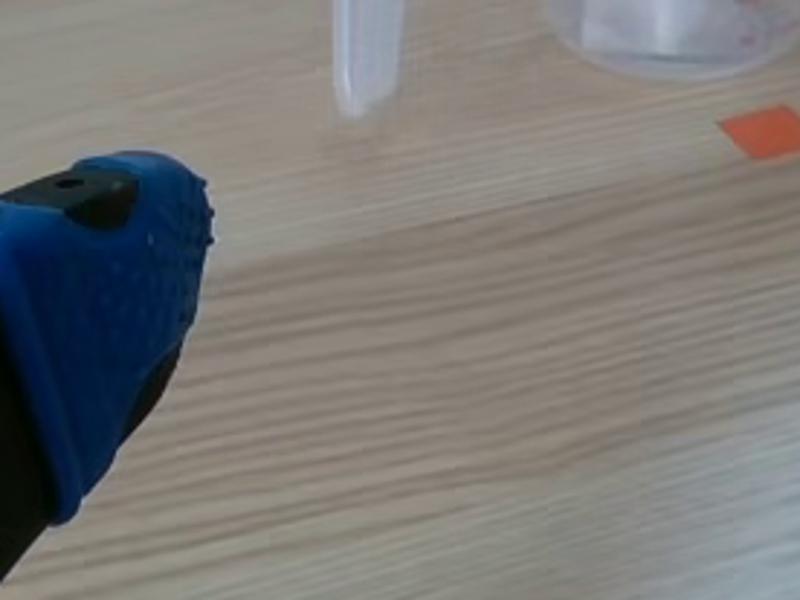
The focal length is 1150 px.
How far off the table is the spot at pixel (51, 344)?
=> 9.5 cm
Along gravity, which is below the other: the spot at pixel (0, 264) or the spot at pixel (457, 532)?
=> The spot at pixel (457, 532)
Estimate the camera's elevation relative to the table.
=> 15.3 cm
